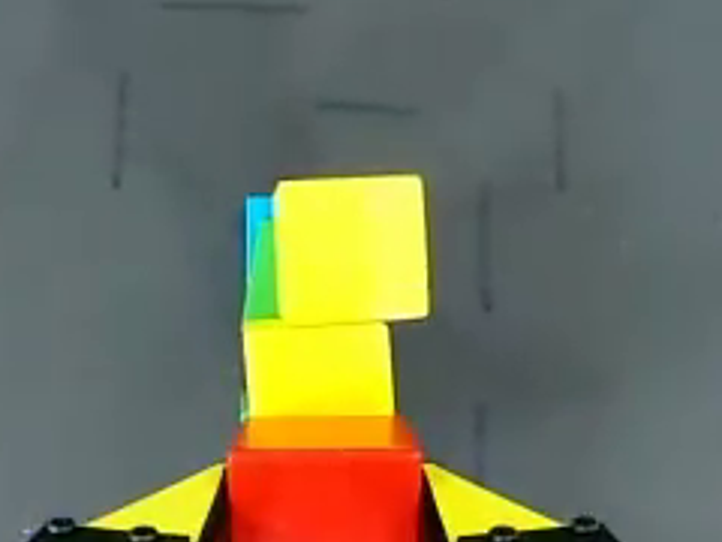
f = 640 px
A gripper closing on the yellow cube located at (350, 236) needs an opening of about 3.0 cm.
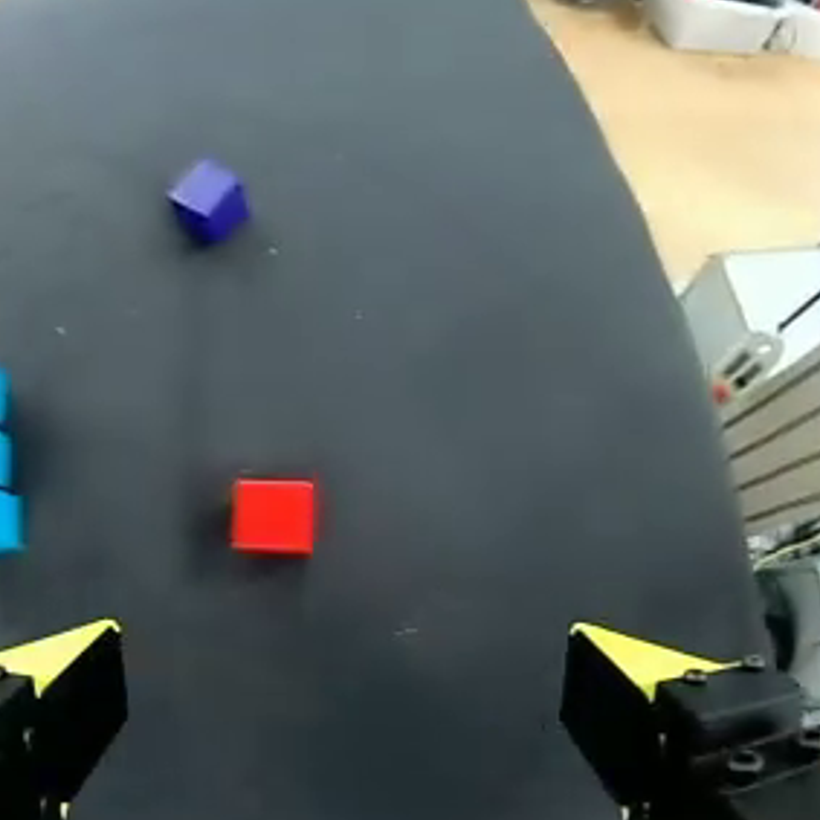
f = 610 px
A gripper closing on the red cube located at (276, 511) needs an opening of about 3.5 cm.
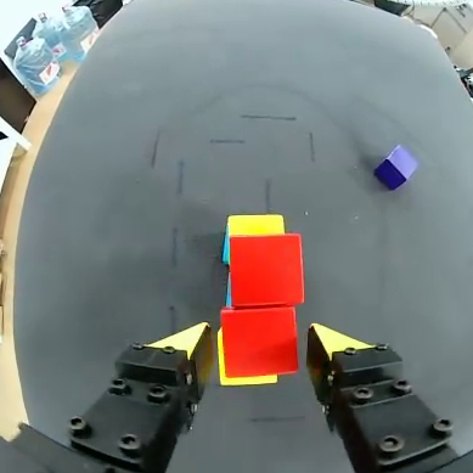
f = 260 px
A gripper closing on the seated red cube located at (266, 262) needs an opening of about 3.0 cm.
